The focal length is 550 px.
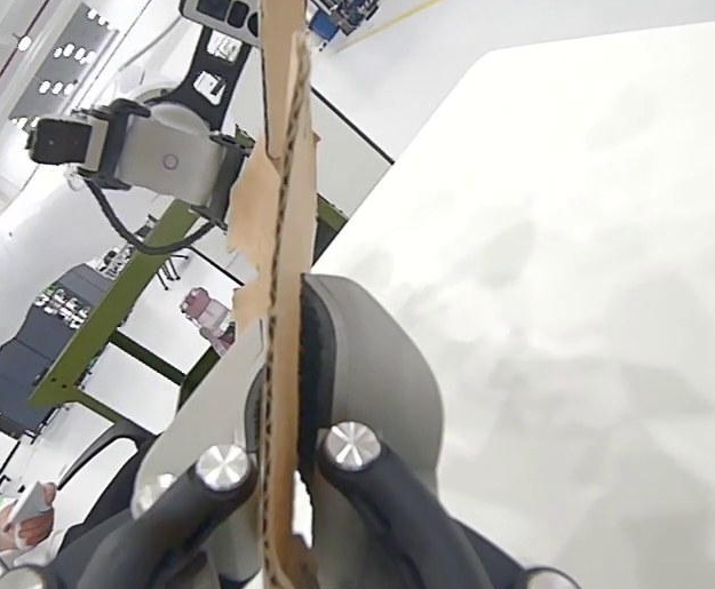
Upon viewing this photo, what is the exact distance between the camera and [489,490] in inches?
10.89

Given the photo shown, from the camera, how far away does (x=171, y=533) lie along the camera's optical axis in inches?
2.82

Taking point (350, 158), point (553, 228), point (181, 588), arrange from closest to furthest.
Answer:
point (181, 588) < point (553, 228) < point (350, 158)

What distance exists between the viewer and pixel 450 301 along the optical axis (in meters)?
0.404

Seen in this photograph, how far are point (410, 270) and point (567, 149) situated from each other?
0.510 ft

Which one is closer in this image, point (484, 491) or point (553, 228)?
point (484, 491)

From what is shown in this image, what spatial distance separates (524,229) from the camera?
381 mm

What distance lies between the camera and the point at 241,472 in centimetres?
8.0

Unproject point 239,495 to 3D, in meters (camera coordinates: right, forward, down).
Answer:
(-0.017, 0.078, 0.029)

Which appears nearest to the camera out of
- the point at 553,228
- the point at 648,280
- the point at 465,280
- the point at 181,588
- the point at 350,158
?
the point at 181,588

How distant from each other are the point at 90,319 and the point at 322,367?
40.56 inches

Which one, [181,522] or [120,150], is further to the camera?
[120,150]

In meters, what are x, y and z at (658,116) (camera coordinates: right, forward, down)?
(0.182, 0.338, -0.109)

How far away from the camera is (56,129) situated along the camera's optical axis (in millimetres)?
237

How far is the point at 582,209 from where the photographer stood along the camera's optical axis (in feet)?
1.132

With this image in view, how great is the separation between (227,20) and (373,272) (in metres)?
0.279

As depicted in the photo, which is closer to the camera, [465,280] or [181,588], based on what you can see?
[181,588]

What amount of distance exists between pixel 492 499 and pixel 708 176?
195 millimetres

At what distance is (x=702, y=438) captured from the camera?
0.690 feet

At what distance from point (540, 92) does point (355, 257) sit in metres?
0.237

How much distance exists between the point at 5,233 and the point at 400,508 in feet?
1.584

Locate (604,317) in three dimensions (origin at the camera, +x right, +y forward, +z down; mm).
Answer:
(125, 283, 10)

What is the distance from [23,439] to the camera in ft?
14.251
